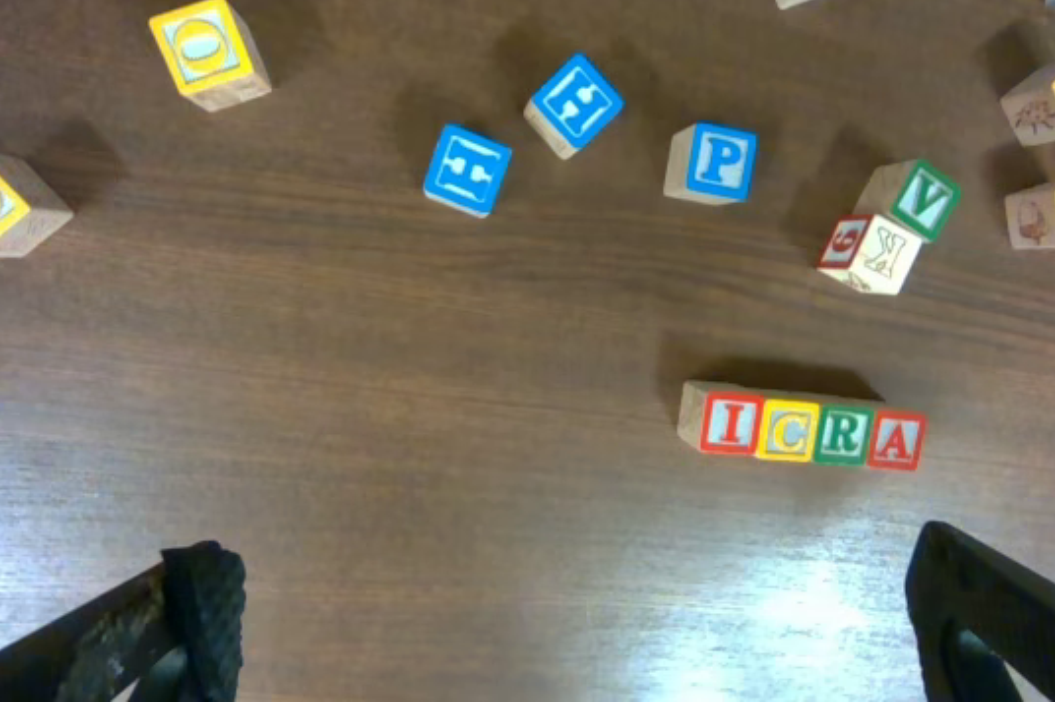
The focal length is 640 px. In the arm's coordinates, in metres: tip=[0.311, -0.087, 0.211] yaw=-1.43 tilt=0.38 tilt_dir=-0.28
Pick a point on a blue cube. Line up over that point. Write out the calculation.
Blue cube: pixel (469, 158)
Where the gripper would land: (479, 369)
Offset right in the image ≈ -0.006 m
Offset up in the image ≈ 0.095 m
Image right, in the arm's axes = (cos(yaw), sin(yaw)) = (cos(-1.43), sin(-1.43)) = (0.140, -0.990)
Image up, in the arm's axes = (-sin(yaw), cos(yaw)) = (0.990, 0.140)
Move = offset right × image right + offset up × image up = -0.006 × (0.140, -0.990) + 0.095 × (0.990, 0.140) = (0.093, 0.019) m
Target = tip + move = (0.311, -0.087) + (0.093, 0.019) = (0.404, -0.068) m
Length of the move = √(0.093² + 0.019²) = 0.095 m
Lined up before the move (within 0.02 m)? 0.095 ≥ 0.02, so no
